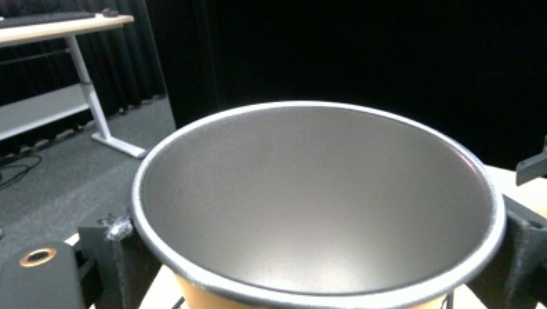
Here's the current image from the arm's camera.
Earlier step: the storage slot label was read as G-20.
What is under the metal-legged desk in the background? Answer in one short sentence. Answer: A grey carpeted floor is under the desk.
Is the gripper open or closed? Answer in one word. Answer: Open
how far between the slanted leg at (93, 97) and the spot at (8, 55) Answer: roughly 419 millimetres
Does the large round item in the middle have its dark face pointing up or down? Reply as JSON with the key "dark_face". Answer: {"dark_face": "up"}
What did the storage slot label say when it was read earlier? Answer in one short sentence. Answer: The storage slot label said G-20.
